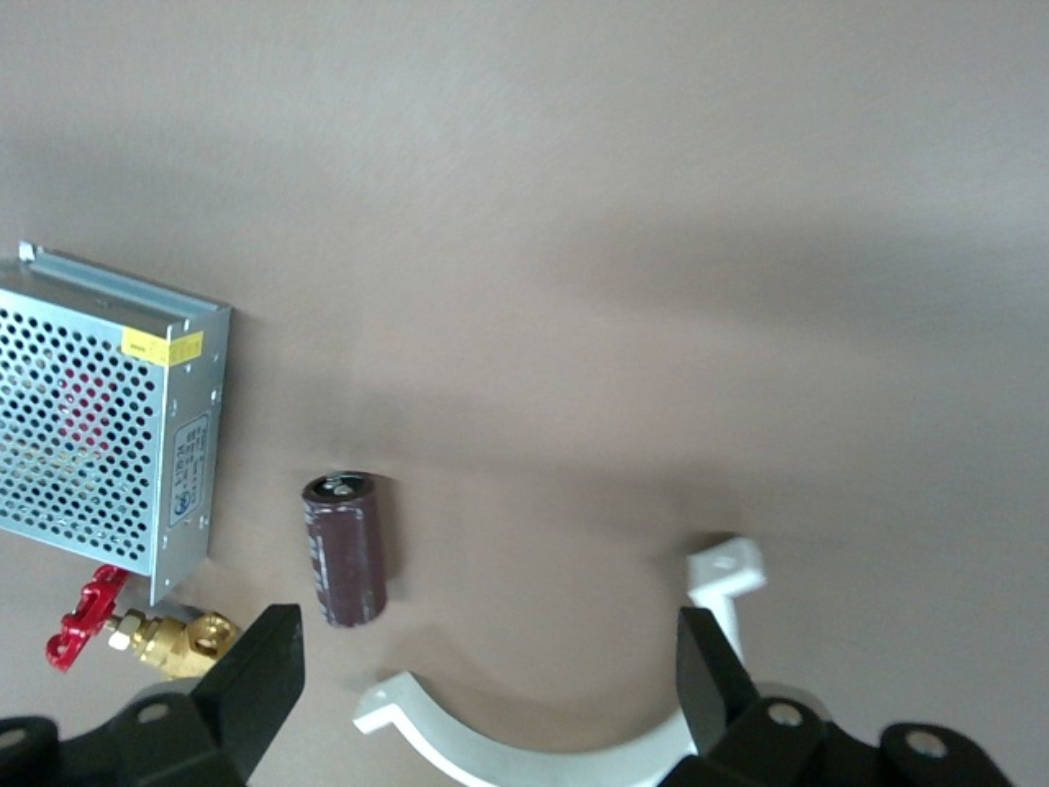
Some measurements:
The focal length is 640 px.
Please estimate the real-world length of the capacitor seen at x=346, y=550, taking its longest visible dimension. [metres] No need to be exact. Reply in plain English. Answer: Based on the photo, the length of the capacitor seen at x=346, y=550 is estimated at 0.07 metres.
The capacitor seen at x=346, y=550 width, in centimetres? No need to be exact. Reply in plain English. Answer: The span of the capacitor seen at x=346, y=550 from edge to edge is 3 centimetres.
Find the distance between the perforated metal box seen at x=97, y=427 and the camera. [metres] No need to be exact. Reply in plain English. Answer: Relative to the camera, the perforated metal box seen at x=97, y=427 sits at a depth of 0.25 metres.
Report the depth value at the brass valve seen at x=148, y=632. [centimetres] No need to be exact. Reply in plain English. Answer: In camera coordinates, the brass valve seen at x=148, y=632 has a depth of 30 centimetres.
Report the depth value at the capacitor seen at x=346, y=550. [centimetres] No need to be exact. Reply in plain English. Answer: The capacitor seen at x=346, y=550 lies at roughly 26 centimetres from the camera.
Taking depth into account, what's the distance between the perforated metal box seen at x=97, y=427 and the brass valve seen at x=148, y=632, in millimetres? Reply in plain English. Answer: The Euclidean distance from the perforated metal box seen at x=97, y=427 to the brass valve seen at x=148, y=632 measures 113 millimetres.
